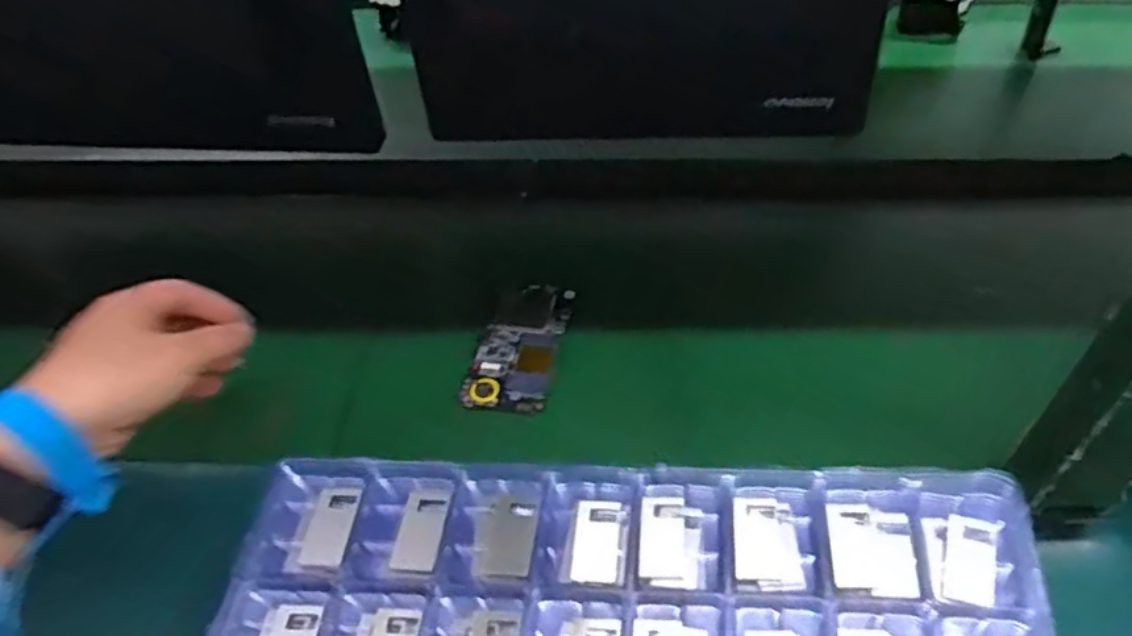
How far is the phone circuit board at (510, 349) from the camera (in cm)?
60.9
